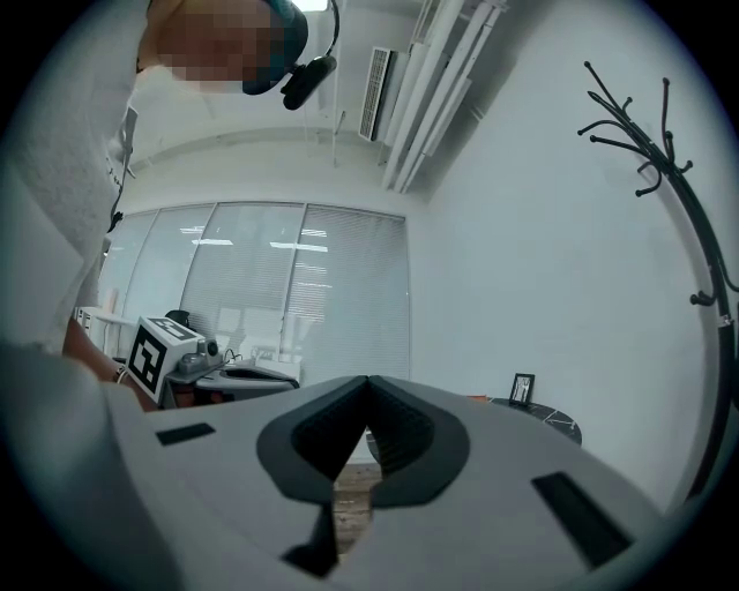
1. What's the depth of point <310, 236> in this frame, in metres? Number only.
1.55
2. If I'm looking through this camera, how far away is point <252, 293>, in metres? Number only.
1.32
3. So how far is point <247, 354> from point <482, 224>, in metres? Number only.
2.04
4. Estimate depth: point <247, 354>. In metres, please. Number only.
1.19
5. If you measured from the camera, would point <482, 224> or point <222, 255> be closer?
point <482, 224>
